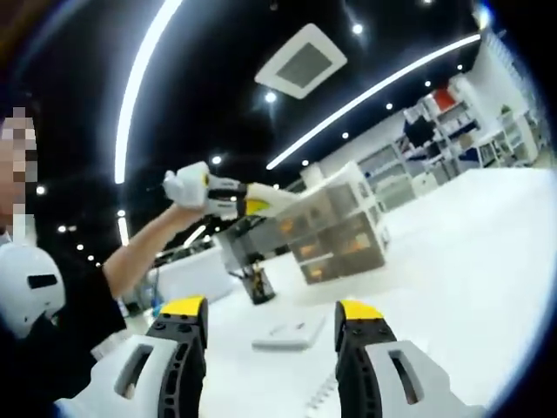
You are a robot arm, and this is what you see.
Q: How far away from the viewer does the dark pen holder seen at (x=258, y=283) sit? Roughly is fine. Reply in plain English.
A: Around 0.5 metres.
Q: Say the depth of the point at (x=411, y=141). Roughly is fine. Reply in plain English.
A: Roughly 2.2 metres from the viewpoint.
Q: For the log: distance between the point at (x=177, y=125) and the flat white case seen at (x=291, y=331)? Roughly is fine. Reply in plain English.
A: Somewhere around 2.8 metres.
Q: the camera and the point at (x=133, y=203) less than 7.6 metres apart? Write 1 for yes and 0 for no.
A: 1
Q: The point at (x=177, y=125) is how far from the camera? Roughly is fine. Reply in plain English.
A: I'd estimate 2.2 metres.
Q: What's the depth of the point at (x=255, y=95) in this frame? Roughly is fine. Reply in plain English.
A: The point at (x=255, y=95) sits about 2.3 metres away.
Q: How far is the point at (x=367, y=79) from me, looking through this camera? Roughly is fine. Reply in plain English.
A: Looks like 2.5 metres.
